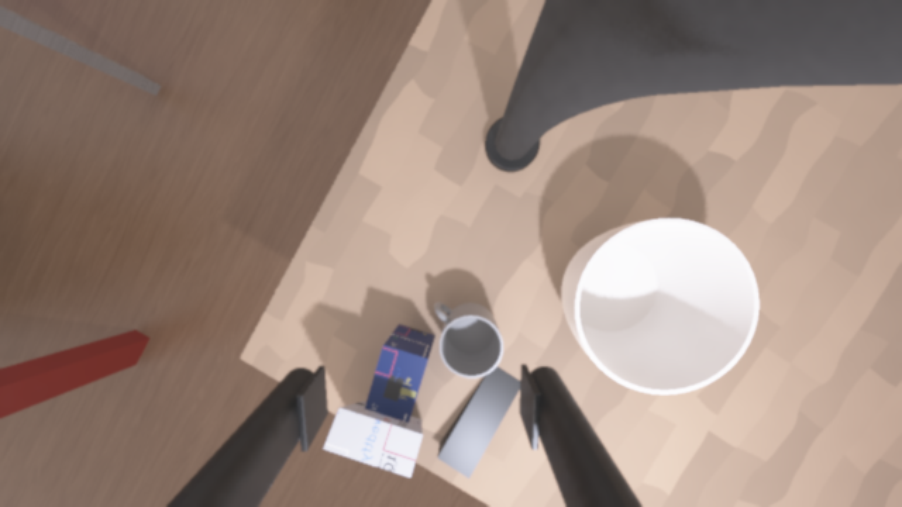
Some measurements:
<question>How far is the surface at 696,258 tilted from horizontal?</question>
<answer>80 degrees</answer>
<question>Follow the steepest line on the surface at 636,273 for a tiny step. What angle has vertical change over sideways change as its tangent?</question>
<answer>0 degrees</answer>
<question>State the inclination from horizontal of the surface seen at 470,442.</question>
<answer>12 degrees</answer>
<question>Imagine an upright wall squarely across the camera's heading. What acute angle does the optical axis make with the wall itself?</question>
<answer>4 degrees</answer>
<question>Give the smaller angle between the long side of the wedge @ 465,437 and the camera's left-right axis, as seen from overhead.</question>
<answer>57 degrees</answer>
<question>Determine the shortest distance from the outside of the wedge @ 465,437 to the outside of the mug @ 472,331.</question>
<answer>27 mm</answer>
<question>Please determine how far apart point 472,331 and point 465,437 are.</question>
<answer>178 mm</answer>
